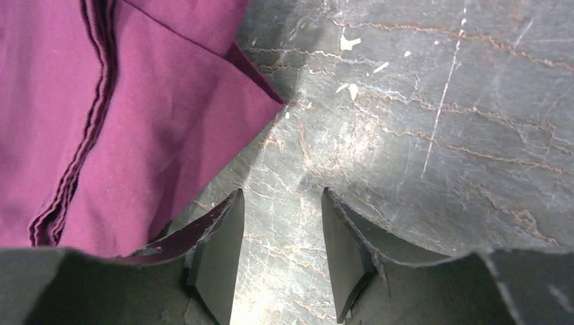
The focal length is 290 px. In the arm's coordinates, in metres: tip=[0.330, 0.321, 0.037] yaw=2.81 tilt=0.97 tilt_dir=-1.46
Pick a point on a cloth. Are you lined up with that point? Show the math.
Cloth: pixel (138, 99)
Spot straight below the gripper: (305, 190)
Error right in the image ≈ -0.048 m
Error up in the image ≈ 0.047 m
Image right, in the arm's axes = (cos(yaw), sin(yaw)) = (cos(2.81), sin(2.81)) = (-0.946, 0.326)
Image up, in the arm's axes = (-sin(yaw), cos(yaw)) = (-0.326, -0.946)
Move = error right · image right + error up · image up = -0.048 · (-0.946, 0.326) + 0.047 · (-0.326, -0.946) = (0.030, -0.060) m
Goal = tip + move = (0.330, 0.321) + (0.030, -0.060) = (0.360, 0.261) m
Length of the move = √(0.030² + (-0.060)²) = 0.067 m
Lined up (within 0.02 m)? 0.067 ≥ 0.02, so no
